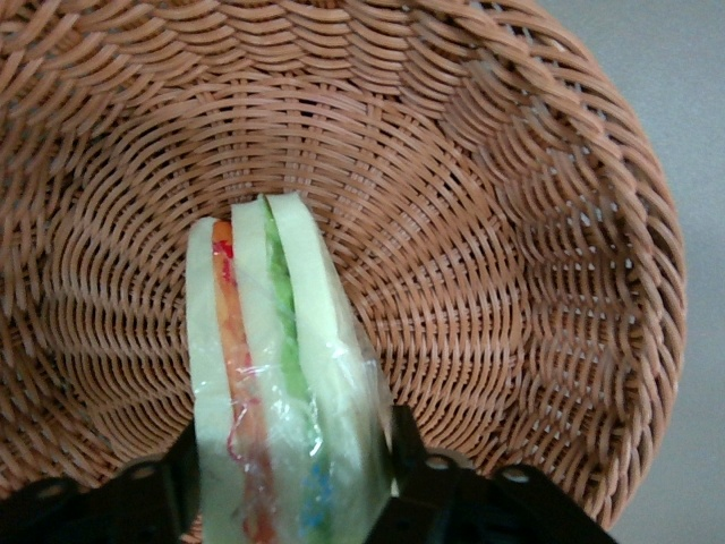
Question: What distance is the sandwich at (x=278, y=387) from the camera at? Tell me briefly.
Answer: The distance from the camera to the sandwich at (x=278, y=387) is 5.0 inches.

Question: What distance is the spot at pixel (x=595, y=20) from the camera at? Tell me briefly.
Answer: The distance from the camera to the spot at pixel (x=595, y=20) is 6.7 inches.

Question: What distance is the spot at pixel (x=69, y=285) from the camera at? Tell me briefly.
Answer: The distance from the camera to the spot at pixel (x=69, y=285) is 7.4 inches.

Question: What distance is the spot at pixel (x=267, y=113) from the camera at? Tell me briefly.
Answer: The distance from the camera to the spot at pixel (x=267, y=113) is 6.6 inches.

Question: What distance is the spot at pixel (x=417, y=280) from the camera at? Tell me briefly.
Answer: The distance from the camera to the spot at pixel (x=417, y=280) is 7.2 inches.

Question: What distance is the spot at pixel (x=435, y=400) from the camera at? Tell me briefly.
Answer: The distance from the camera to the spot at pixel (x=435, y=400) is 7.9 inches.

